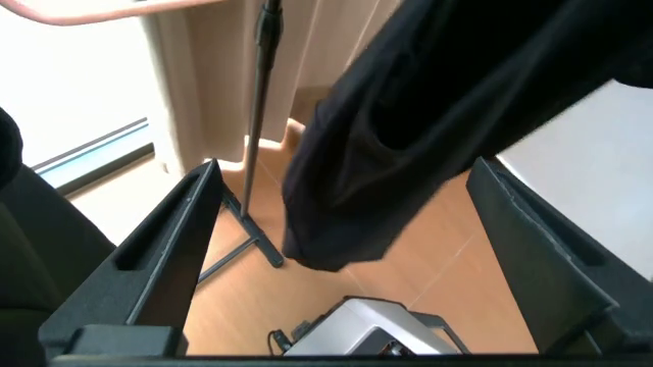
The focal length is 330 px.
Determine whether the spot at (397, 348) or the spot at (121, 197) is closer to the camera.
Comparing how far the spot at (397, 348) and the spot at (121, 197) are from the camera, the nearer is the spot at (397, 348).
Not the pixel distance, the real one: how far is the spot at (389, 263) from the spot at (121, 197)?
In the real scene, the spot at (389, 263) and the spot at (121, 197) are separated by 37.2 in, point to point.
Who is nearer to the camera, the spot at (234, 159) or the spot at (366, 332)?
When the spot at (234, 159) and the spot at (366, 332) are compared by distance to the camera, the closer is the spot at (366, 332).
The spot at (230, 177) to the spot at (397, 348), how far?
Taking depth into account, the spot at (230, 177) and the spot at (397, 348) are 30.0 in apart.
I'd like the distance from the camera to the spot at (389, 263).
In this image, the depth of the spot at (389, 263) is roughly 47.6 in.
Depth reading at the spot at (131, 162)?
From where the picture was taken, the spot at (131, 162) is about 44.0 in away.
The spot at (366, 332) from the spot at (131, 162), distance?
The estimated distance from the spot at (131, 162) to the spot at (366, 332) is 36.8 in.
